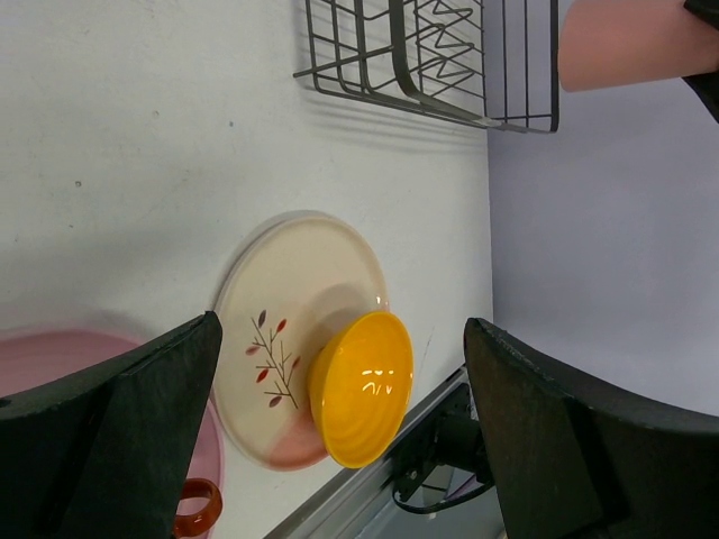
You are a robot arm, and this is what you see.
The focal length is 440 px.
**For 'the gripper does not have the cup on its ___ side' to be inaccurate in the camera view, which word goes in the blank, left or right?
1. left 2. right**
1

**If the robot shifts sideways to the camera's right, does it go away from or toward the cup?
1. toward 2. away from**
2

